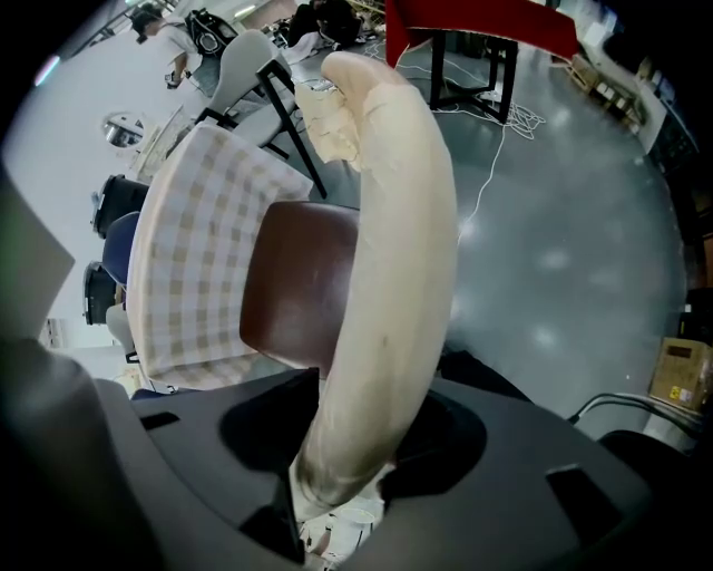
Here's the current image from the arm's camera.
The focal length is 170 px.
Q1. Camera-wise, pixel (299, 327) or pixel (480, 190), which is closer?
A1. pixel (299, 327)

Q2. What depth would a depth sensor at the camera report for pixel (244, 174) (centimeters)?
A2. 36.4

Q3. How far away does pixel (300, 165) sit from the point where this was shot (centimeters)?
A3. 94.2

Q4. What's the camera depth reading for pixel (210, 195) (centimeters)?
A4. 30.1

Q5. Distance of pixel (311, 250) relative to pixel (232, 168) (centimeters)?
A5. 31.1

Q6. Straight-line distance, pixel (299, 327) to pixel (300, 165) (centimeters)?
A6. 108.9

Q7. At what distance from the camera does pixel (232, 168) appear (centimeters)?
A7. 32.6

